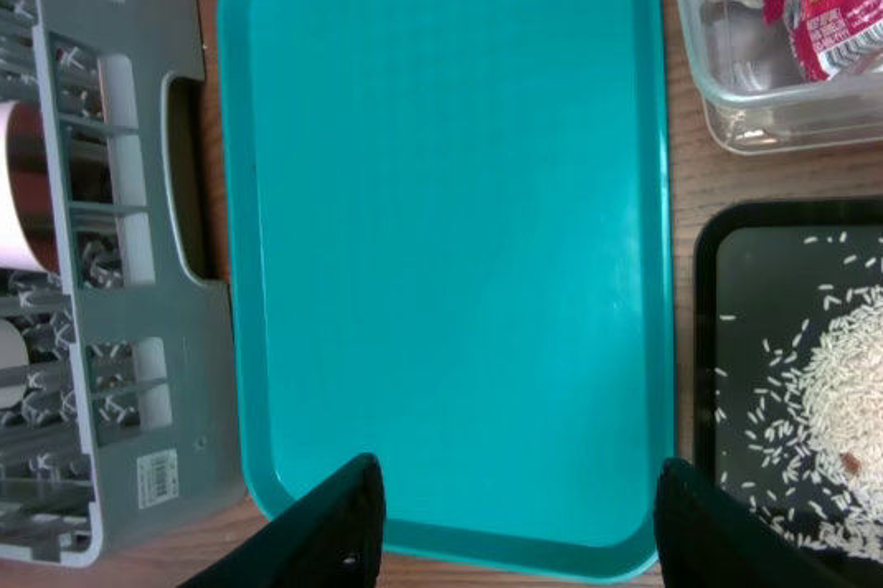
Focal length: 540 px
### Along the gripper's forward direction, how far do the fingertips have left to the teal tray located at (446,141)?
27.0cm forward.

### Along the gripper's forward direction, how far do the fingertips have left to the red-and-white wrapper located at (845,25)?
17.0cm forward.

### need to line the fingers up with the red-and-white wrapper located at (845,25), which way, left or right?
Right, no doubt.

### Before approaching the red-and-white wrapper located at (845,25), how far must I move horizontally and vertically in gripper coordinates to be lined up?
It's 13.3cm right and 7.9cm up.

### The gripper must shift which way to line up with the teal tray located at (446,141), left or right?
Left, as far as I can tell.

